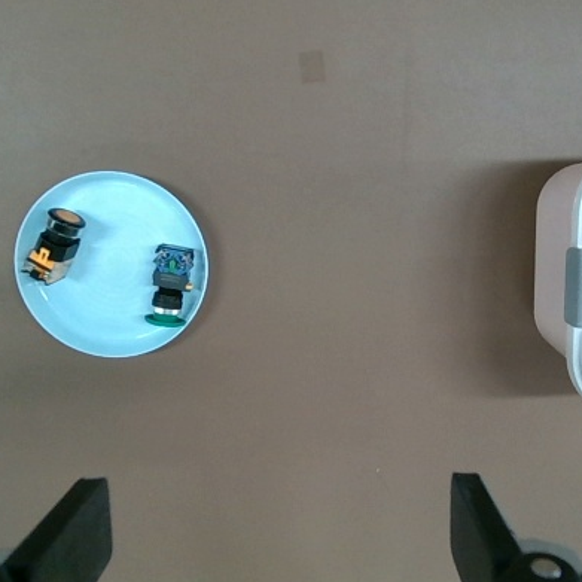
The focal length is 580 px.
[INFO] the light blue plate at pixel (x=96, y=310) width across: 185 mm.
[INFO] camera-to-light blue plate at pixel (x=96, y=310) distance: 584 mm.
